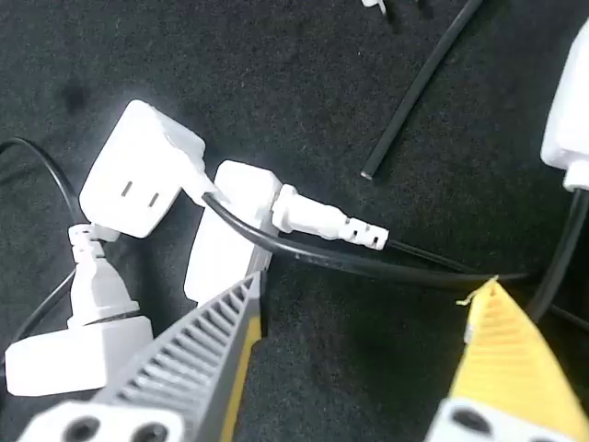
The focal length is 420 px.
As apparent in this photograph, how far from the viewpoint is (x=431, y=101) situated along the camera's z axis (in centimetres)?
15.9

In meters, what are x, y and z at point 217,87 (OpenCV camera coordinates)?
(-0.030, -0.058, 0.188)

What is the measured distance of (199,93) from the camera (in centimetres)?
19.0

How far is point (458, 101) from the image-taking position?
0.156 meters

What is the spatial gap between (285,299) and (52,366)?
0.276 ft

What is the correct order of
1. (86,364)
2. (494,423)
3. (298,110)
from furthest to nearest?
(298,110) > (86,364) > (494,423)

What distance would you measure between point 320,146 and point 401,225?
4.5 cm

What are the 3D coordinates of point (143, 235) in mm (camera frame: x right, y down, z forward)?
(-58, 8, 171)

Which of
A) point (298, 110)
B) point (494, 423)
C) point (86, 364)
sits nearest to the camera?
point (494, 423)

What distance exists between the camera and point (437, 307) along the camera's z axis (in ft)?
0.465

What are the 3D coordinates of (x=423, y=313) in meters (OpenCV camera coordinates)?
(0.047, 0.033, 0.142)

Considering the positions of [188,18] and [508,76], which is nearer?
[508,76]

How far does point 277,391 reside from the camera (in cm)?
15.0

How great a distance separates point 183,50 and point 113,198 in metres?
0.084

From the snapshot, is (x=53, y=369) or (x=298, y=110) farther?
(x=298, y=110)

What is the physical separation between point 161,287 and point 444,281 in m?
0.109

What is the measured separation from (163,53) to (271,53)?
0.182 ft

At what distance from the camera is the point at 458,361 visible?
0.136 meters

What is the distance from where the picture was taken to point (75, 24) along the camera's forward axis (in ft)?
0.734

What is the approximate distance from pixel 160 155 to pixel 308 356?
9.0 cm

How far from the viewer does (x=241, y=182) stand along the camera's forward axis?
0.142 metres

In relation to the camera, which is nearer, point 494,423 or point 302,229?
point 494,423

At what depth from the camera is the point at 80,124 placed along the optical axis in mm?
206
